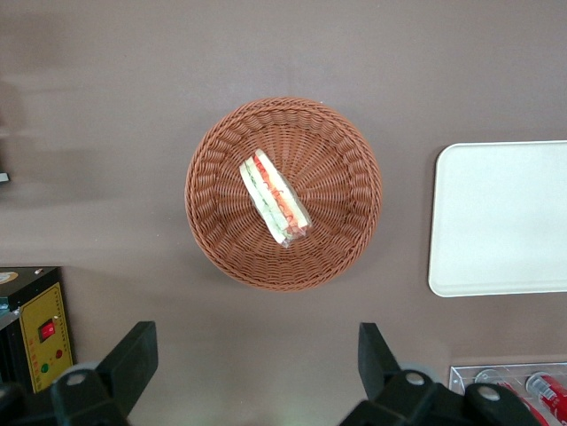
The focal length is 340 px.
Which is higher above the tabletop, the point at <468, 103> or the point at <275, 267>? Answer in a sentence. Of the point at <468, 103> and the point at <275, 267>, the point at <275, 267> is higher.
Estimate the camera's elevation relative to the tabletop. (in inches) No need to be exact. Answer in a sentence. The camera is 22 inches above the tabletop.
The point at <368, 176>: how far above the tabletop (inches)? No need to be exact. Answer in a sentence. The point at <368, 176> is 2 inches above the tabletop.
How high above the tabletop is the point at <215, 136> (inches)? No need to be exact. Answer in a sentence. The point at <215, 136> is 2 inches above the tabletop.
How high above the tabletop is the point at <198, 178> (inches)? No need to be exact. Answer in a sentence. Measured up from the tabletop, the point at <198, 178> is at 2 inches.
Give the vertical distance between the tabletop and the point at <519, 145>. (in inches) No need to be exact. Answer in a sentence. Measured up from the tabletop, the point at <519, 145> is at 0 inches.
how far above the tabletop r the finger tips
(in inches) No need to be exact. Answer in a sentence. To bring its tips level with the tabletop, the hand must descend 16 inches.
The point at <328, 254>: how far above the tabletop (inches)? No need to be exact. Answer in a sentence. The point at <328, 254> is 1 inch above the tabletop.
